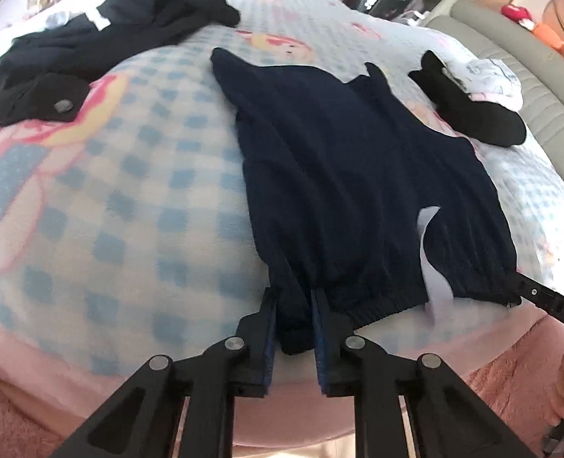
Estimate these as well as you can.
- At what distance from the camera does the spot at (x=359, y=148) appear?
- 7.0 inches
- Is the spot at (x=226, y=202) or the spot at (x=426, y=58) the nearer one?
- The spot at (x=226, y=202)
- For the spot at (x=336, y=212) and the spot at (x=484, y=185), which is farther from the camera?
- The spot at (x=484, y=185)
- How far off is the spot at (x=241, y=304) from whoever took this picture?
- 4.2 inches
- the depth at the spot at (x=475, y=247)?
- 6.9 inches
- What's the as-the-crow-flies distance from the spot at (x=226, y=202) to the spot at (x=426, y=58)?
- 23.9 inches
